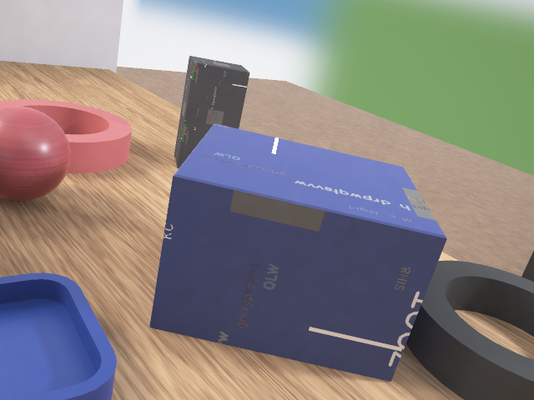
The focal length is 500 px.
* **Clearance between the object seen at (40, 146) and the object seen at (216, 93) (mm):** 107
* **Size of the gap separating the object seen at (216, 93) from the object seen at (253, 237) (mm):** 123
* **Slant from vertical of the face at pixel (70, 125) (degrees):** 0
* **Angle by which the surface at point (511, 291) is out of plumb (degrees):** 0
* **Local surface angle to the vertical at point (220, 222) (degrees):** 0
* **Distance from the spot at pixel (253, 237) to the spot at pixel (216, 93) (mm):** 224
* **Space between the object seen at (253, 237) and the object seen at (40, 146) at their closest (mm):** 84
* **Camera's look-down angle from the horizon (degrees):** 21
